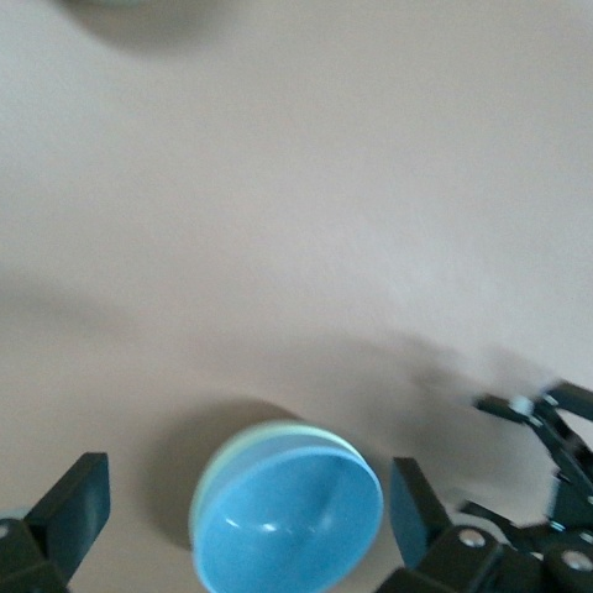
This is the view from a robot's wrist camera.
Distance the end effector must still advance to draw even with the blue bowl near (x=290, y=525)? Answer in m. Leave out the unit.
0.205

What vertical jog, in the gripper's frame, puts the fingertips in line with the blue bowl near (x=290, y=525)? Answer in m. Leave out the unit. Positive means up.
-0.135

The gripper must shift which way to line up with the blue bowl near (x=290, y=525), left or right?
right

